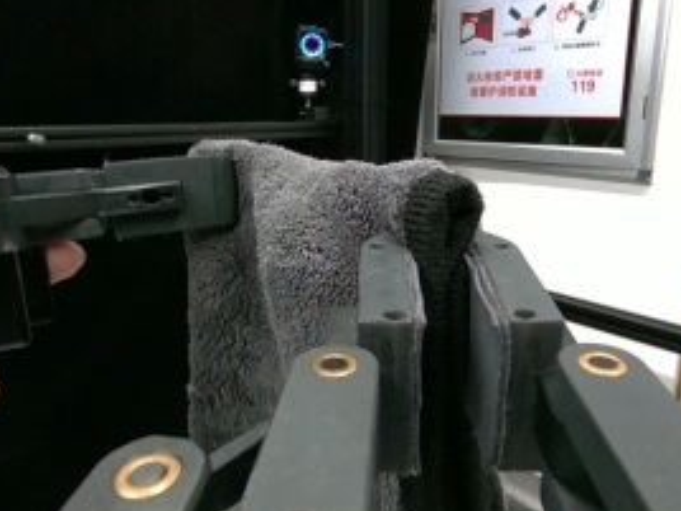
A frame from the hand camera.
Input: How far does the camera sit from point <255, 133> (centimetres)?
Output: ~122.3 cm
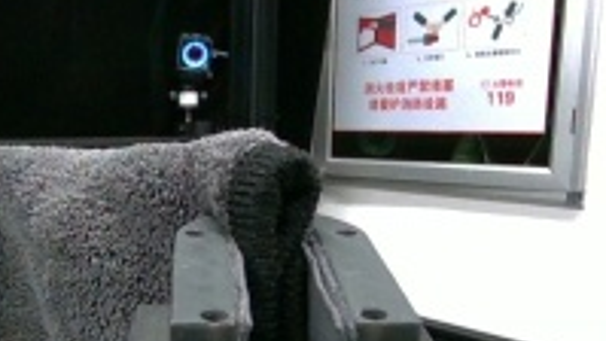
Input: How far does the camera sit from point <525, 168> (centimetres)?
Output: ~136.9 cm
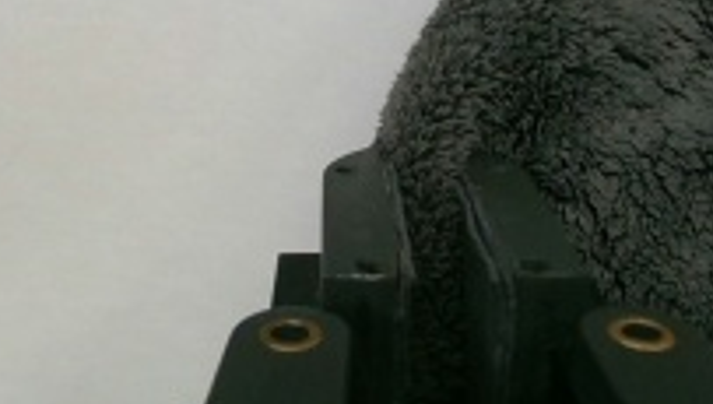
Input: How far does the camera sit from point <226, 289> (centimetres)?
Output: ~15.9 cm
